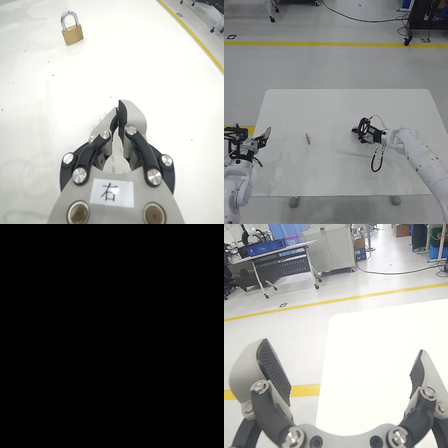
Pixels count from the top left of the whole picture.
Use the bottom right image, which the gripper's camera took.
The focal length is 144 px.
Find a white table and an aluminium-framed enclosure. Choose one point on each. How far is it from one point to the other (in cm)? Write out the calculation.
White table: pixel (403, 336), depth ≈ 40.3 cm
Aluminium-framed enclosure: pixel (331, 246), depth ≈ 281.8 cm
Difference across the image ≈ 201.9 cm
Depth difference = 281.8 - 40.3 = 241.5 cm
Straight-line distance = √(difference across the image² + depth difference²) = √(201.9² + 241.5²) = 314.8 cm
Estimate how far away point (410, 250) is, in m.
3.522
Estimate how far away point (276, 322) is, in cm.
208.6
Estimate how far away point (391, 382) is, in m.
0.314
